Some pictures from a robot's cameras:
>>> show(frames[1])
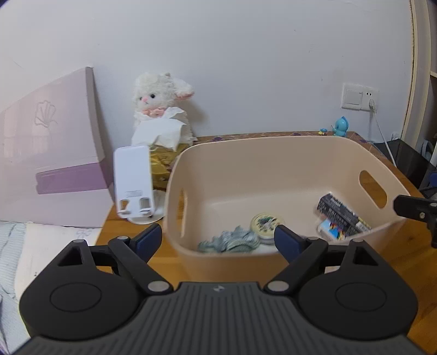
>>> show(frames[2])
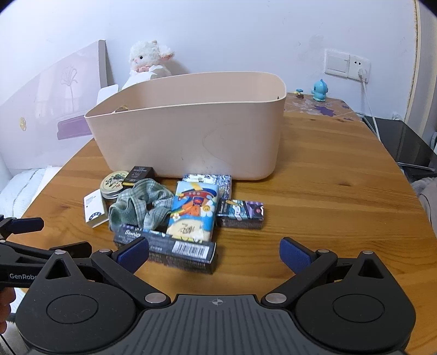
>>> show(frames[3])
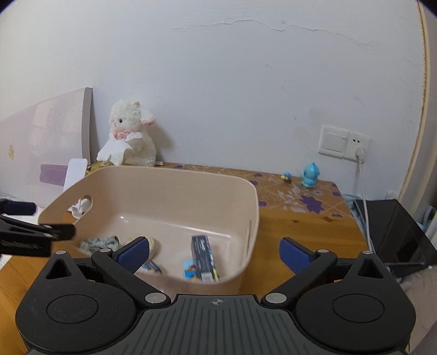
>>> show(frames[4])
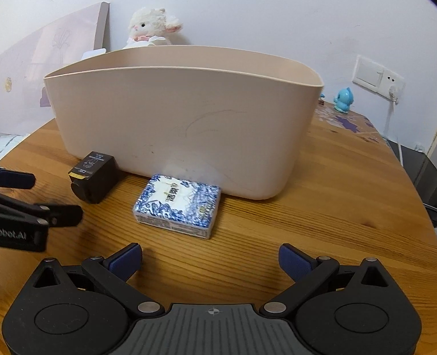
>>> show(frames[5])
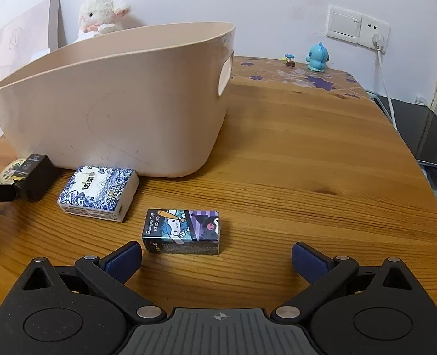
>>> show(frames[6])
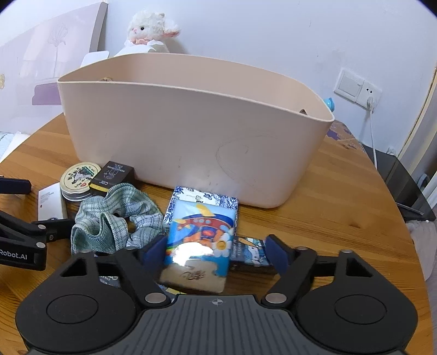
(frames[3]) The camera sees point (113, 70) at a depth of 547 mm.
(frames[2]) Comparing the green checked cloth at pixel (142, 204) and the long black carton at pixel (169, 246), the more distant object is the green checked cloth.
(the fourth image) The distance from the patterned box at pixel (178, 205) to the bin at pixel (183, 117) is 67 mm.
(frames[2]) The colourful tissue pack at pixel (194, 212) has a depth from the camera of 209 mm.
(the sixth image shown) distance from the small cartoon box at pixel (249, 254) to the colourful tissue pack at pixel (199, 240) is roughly 43 mm
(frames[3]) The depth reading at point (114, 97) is 595 mm.
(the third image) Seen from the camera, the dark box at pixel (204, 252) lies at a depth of 277 mm.
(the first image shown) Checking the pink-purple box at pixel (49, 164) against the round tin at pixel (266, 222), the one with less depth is the round tin.
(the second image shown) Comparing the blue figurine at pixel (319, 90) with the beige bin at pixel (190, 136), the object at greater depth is the blue figurine.
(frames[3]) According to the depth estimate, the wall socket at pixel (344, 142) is 516 mm from the camera.
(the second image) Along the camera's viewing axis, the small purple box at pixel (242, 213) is 213 mm out.
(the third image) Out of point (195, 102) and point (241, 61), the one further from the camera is point (195, 102).
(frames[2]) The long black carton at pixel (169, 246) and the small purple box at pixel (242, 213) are 81 mm apart.
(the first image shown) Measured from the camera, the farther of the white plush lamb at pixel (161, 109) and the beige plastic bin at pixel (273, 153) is the white plush lamb.
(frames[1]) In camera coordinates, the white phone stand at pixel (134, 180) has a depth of 314 mm.
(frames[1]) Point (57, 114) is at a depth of 470 mm.
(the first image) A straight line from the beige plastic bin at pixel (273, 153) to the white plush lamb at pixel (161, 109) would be 294 mm long.
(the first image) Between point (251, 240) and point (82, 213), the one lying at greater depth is point (82, 213).
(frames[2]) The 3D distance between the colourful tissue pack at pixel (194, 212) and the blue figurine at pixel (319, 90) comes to 564 mm.
